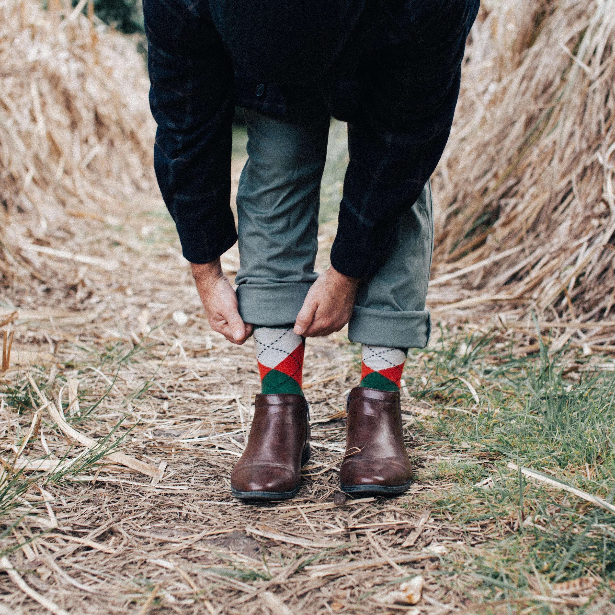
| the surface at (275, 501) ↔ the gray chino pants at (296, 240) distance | 41 centimetres. |
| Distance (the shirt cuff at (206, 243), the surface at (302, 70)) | 37 centimetres. |
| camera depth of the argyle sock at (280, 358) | 133 centimetres. |
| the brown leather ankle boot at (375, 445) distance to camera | 128 centimetres. |
